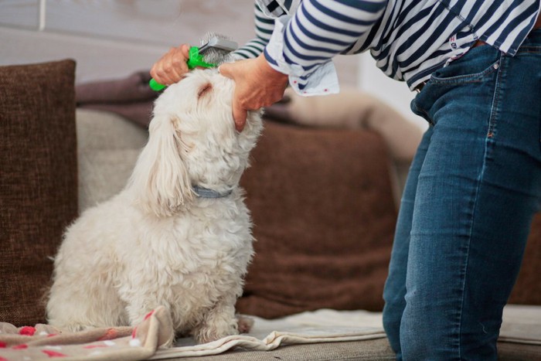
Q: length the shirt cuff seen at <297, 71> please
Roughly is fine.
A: around 0.1 m
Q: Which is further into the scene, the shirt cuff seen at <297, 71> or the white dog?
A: I'd go with the white dog.
